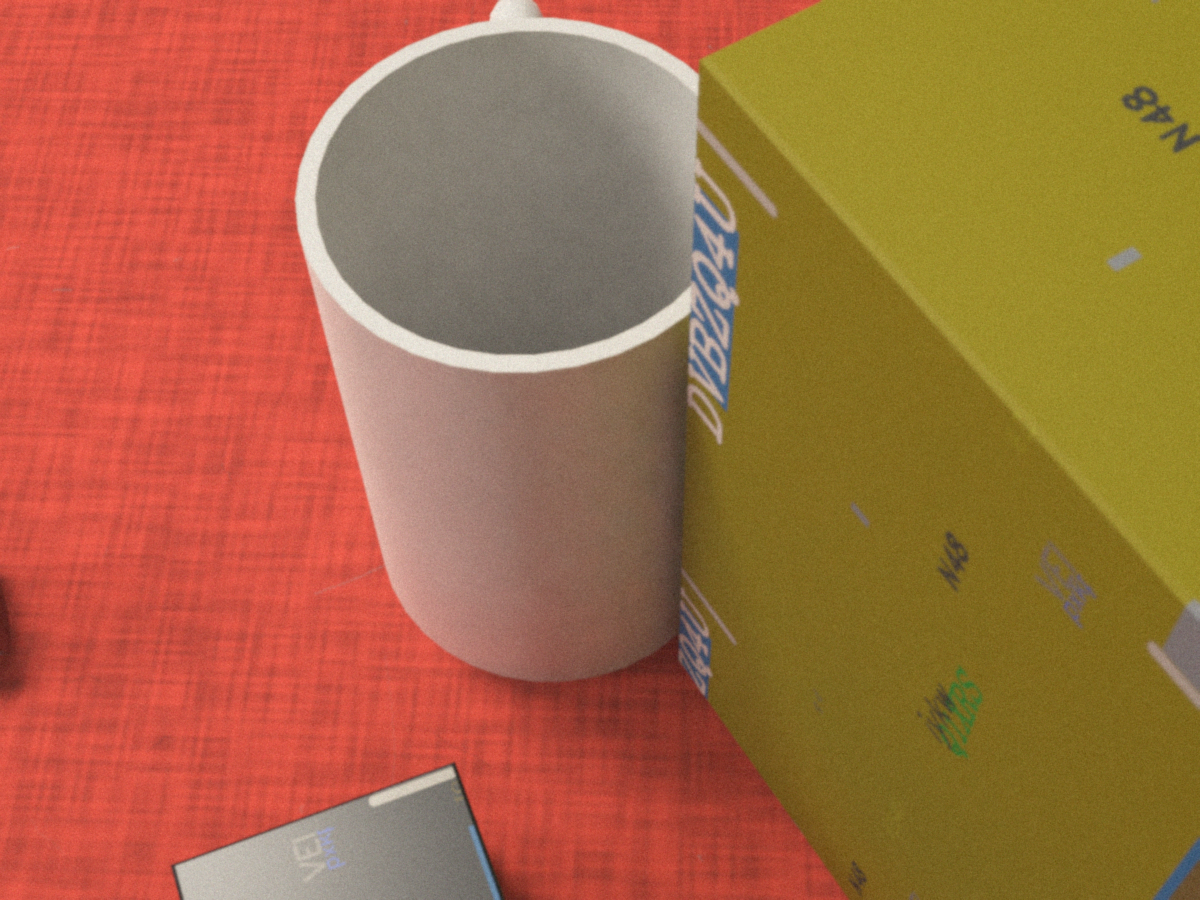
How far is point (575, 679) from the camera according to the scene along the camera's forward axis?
0.357 metres

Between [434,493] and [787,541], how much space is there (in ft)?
0.214

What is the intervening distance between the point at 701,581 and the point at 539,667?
0.048m

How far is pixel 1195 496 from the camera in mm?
183

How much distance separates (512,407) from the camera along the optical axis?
0.274m

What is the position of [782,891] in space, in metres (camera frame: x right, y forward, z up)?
(0.034, 0.334, -0.081)

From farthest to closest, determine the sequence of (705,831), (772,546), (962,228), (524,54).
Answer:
(705,831), (524,54), (772,546), (962,228)

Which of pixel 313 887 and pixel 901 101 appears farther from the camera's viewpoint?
pixel 313 887

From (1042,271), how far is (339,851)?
0.527 ft

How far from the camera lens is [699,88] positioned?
0.723ft

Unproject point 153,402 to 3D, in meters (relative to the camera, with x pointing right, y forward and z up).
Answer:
(-0.097, 0.394, 0.010)

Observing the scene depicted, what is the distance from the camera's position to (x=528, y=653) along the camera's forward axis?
13.65 inches

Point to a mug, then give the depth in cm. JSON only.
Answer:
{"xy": [516, 253], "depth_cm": 35.1}

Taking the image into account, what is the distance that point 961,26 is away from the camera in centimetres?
21.7

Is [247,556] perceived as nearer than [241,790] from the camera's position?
No

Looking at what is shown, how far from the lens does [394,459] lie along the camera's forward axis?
0.993 ft

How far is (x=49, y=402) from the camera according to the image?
395 millimetres

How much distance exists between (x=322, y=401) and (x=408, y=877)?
12.9cm
